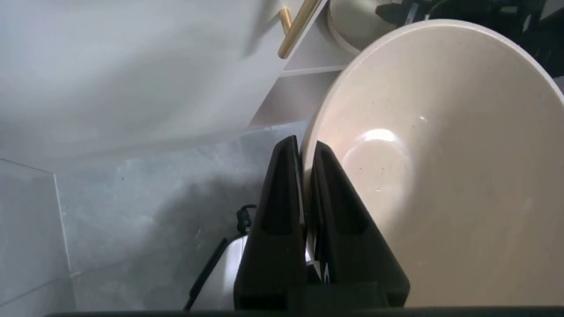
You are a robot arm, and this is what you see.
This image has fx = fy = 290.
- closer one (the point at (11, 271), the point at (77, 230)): The point at (11, 271).
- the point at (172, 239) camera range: 72.1 cm.
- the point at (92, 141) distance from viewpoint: 44.6 cm.
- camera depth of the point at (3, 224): 45.8 cm.
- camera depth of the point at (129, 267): 68.0 cm.
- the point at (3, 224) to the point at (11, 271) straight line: 7.7 cm.
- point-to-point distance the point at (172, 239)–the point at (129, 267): 11.2 cm.
